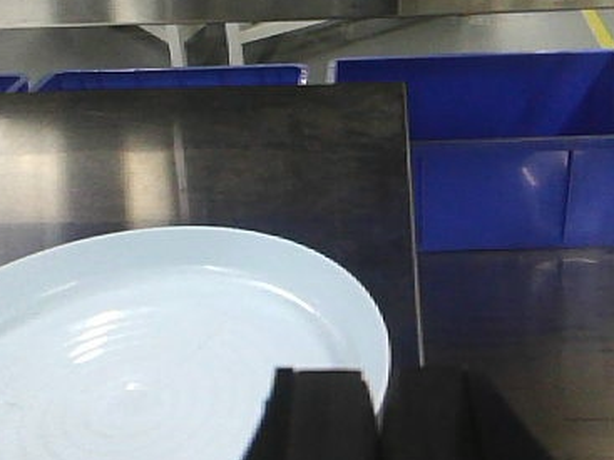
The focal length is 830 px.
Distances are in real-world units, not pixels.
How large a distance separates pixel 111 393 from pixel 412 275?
0.444ft

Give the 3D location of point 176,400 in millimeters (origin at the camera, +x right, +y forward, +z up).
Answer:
(-46, 303, -61)

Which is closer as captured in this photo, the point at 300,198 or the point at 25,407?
the point at 25,407

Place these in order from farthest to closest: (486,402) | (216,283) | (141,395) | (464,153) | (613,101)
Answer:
(613,101) → (464,153) → (216,283) → (141,395) → (486,402)

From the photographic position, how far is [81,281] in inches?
14.37

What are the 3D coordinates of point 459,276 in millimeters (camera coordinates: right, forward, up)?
(208, 1119, -65)

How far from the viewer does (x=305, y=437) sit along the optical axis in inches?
3.87

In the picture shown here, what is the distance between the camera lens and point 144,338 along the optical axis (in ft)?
1.101

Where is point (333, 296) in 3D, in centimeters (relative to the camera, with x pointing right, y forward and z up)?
(1.1, 33.2, -2.7)

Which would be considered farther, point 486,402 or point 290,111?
point 290,111

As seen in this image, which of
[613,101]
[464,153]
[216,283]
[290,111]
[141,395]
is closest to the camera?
[141,395]

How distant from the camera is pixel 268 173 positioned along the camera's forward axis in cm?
47.0

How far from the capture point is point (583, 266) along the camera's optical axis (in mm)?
1101

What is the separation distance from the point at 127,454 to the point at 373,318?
0.315ft

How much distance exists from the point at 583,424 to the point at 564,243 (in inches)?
13.80

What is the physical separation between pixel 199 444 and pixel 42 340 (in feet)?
0.309

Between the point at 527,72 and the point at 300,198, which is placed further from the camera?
the point at 527,72

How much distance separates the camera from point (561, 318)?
3.324ft

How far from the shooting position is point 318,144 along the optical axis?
1.625ft

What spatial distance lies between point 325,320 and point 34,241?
174 millimetres

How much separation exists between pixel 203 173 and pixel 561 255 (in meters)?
0.775

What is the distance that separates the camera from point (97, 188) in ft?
1.550

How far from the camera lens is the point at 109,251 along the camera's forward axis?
1.210 ft
